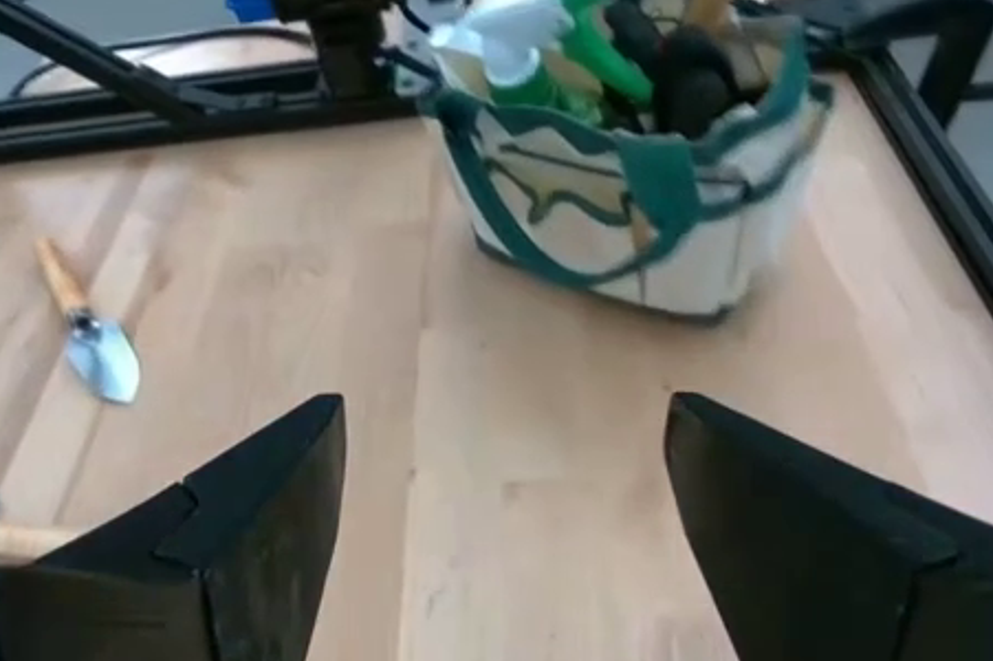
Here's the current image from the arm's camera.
If I'm looking into the lens and want the green spray bottle near (533, 16) moved next to the trowel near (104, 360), do I move it to my right or left?
[A] left [B] right
=> B
On a mirror-reversed display of this view, which side of the green spray bottle near (533, 16) would the trowel show up on, left or right?
[A] right [B] left
=> A
The wooden handle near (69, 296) never gets reached by a sideways scan starting at the image centre if the scan goes which way, right or left?
[A] right [B] left
=> A
